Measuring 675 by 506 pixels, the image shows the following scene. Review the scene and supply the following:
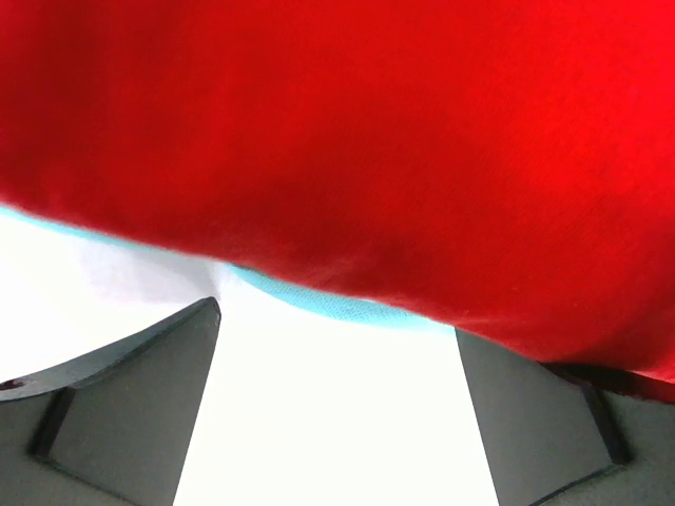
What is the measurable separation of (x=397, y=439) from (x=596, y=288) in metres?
0.153

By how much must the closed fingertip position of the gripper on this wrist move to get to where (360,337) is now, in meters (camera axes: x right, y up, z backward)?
(0.010, -0.015, -0.023)

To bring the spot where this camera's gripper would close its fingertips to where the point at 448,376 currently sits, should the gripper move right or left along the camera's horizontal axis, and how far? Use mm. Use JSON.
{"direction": "right", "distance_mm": 51}

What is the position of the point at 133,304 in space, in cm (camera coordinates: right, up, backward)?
(-7.7, -1.6, -15.2)

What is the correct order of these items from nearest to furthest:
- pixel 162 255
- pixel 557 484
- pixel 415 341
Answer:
pixel 557 484
pixel 162 255
pixel 415 341

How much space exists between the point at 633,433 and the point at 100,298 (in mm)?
159

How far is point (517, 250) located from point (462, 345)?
3.06 inches

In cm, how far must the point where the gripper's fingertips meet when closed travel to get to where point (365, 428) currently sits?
7.6

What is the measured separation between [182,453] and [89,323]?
7.0 cm

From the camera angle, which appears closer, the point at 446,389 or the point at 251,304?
the point at 251,304

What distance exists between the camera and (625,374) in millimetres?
79

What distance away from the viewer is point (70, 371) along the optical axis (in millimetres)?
81

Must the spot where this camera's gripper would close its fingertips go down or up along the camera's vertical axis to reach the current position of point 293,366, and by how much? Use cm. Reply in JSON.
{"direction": "down", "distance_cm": 2.8}

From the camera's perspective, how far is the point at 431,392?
18.9 centimetres

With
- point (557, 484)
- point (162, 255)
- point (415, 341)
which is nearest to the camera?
point (557, 484)

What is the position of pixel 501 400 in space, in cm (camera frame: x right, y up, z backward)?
(4.2, -3.6, -10.6)

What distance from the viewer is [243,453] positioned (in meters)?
0.187

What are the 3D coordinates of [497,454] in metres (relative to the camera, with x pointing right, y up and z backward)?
(0.042, -0.052, -0.110)

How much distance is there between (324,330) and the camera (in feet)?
0.554

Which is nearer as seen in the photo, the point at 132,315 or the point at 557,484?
the point at 557,484

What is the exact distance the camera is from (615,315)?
71 mm

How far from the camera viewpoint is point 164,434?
102 mm

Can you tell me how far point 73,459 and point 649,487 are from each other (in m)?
0.090

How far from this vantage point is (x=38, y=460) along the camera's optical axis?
6.1 centimetres

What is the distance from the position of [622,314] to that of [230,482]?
0.184 metres

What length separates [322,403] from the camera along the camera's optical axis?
0.600 feet

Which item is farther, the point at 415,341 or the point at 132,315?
the point at 415,341
